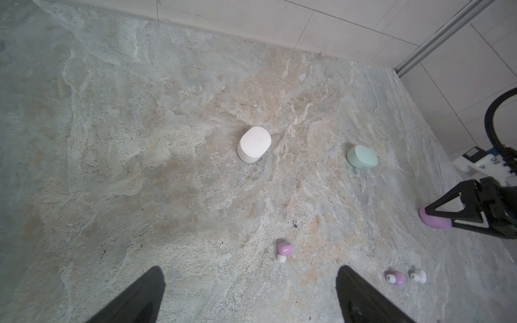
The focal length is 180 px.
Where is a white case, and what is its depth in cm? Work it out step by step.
Pixel: (254, 144)
Endpoints: (241, 158), (266, 130)
Apparent size = sqrt((266 - 241)^2 + (158 - 130)^2) = 38 px
Real size ≈ 5.8 cm
Distance from the camera = focal length * real size / apparent size = 180 * 5.8 / 38 = 27.5 cm
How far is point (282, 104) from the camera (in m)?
0.346
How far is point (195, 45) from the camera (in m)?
0.324
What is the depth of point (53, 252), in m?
0.165
